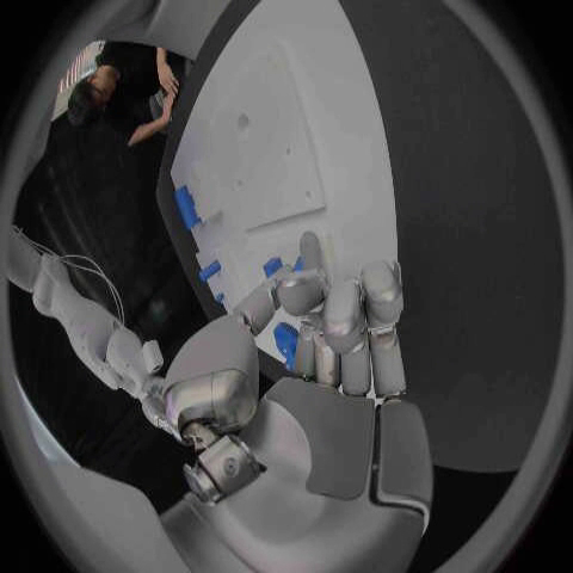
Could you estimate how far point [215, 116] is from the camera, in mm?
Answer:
134 millimetres.
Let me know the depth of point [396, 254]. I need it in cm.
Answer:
10.0 centimetres.
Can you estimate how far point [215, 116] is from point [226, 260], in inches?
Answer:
6.7 inches.
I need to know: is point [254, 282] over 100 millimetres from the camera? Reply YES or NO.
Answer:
YES.
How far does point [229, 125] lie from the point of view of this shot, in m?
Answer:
0.129 metres.
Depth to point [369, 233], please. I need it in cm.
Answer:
10.7 centimetres.
